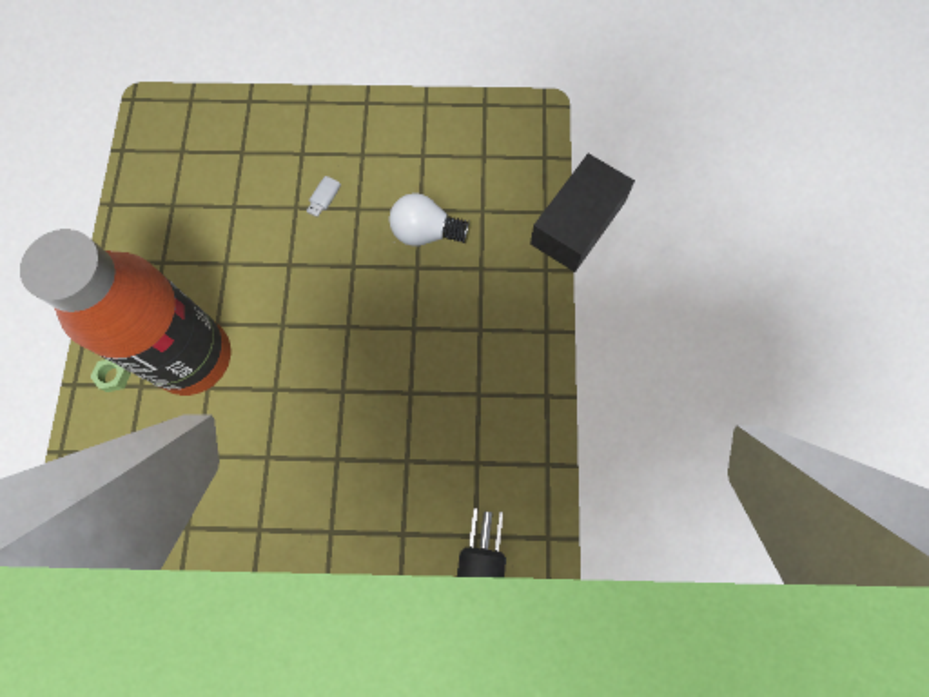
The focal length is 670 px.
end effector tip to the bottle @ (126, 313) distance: 20 cm
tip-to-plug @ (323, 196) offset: 9 cm left; 3 cm up; 28 cm forward
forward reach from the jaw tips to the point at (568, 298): 25 cm
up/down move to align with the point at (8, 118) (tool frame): 7 cm up
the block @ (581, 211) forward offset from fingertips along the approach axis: 25 cm
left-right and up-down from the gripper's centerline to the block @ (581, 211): 6 cm right; 2 cm up
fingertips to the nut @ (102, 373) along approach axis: 22 cm
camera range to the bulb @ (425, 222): 37 cm
